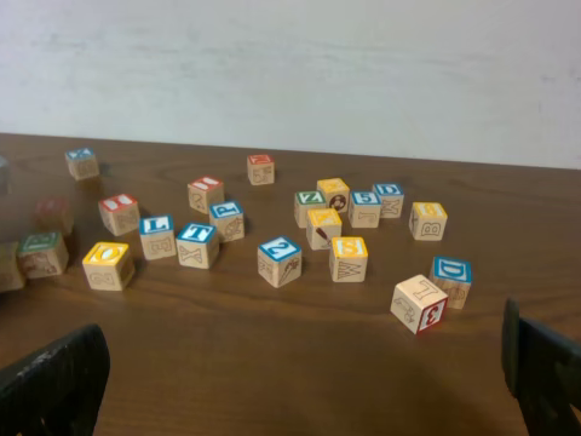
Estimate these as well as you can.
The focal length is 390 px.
- The spot at pixel (190, 116) is it farther from camera than the spot at pixel (349, 36)?
- yes
- The spot at pixel (383, 120) or the spot at pixel (103, 313): which one is nearer the camera? Tell me briefly.
- Pretty sure it's the spot at pixel (103, 313).
- So how far away from us is the spot at pixel (397, 22) in this picture? Tell me briefly.
- Close to 51.0 cm.
